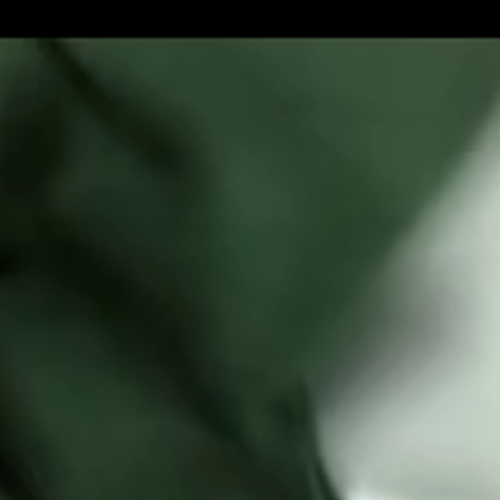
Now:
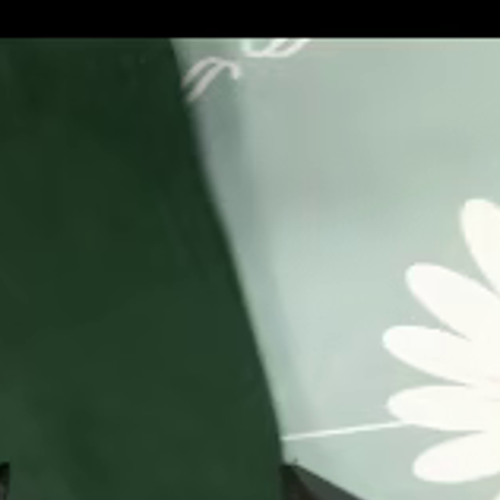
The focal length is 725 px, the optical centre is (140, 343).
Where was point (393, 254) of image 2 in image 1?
out of view
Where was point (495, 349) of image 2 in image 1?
out of view
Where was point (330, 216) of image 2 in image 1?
out of view
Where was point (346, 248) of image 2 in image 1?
out of view
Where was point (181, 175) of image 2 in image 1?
out of view
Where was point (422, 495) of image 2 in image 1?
out of view
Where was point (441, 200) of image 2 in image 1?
out of view
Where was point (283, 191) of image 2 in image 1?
out of view
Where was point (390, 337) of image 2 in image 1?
out of view
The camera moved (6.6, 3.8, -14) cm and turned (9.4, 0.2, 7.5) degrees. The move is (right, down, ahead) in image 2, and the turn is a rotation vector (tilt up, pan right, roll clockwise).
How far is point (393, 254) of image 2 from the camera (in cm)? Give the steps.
Same point in image 1: out of view, so can't triangulate
Depth ≈ 21.2 cm
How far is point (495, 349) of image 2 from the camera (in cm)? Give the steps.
Same point in image 1: out of view, so can't triangulate
Depth ≈ 20.7 cm
